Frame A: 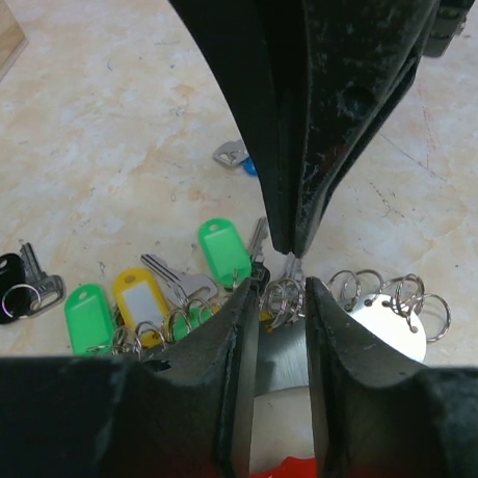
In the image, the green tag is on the left.
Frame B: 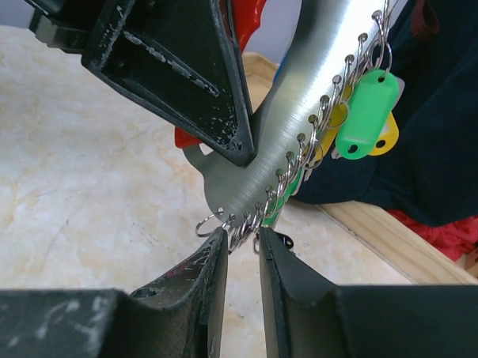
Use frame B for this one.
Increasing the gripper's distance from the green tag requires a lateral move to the left.
